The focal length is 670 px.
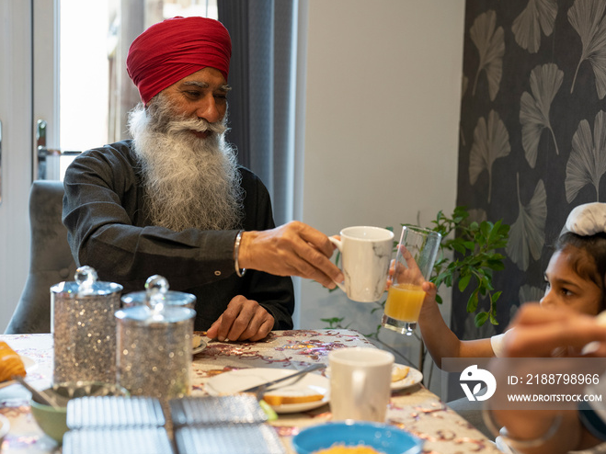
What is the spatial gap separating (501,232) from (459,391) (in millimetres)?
863

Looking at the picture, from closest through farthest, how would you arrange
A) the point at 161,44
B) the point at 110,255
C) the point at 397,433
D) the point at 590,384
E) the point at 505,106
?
the point at 397,433, the point at 590,384, the point at 110,255, the point at 161,44, the point at 505,106

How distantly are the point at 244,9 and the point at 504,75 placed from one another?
3.94ft

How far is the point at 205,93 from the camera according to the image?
2265mm

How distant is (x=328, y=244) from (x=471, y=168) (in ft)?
6.22

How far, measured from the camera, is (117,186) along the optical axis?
7.05 feet

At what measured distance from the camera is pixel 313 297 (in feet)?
10.1

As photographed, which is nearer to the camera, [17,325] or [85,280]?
[85,280]

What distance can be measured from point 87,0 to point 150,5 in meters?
0.30

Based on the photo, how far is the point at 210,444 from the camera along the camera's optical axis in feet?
2.72

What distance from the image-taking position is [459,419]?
109 cm

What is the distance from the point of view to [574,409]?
109cm

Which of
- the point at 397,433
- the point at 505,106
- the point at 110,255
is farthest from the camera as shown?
the point at 505,106

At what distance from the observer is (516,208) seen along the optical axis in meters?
2.68

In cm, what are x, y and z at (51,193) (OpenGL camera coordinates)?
(-92, 12, -244)

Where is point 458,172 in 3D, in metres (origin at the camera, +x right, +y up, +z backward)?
(0.73, 0.26, -3.16)

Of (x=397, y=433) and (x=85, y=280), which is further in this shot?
(x=85, y=280)

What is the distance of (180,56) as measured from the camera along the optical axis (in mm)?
2214

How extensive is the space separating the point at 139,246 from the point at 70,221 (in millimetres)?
396

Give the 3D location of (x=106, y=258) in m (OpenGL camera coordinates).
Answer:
(-0.44, -0.07, -1.49)

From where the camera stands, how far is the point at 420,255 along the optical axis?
131 cm

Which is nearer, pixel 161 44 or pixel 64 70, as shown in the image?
pixel 161 44

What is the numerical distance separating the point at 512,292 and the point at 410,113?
94cm
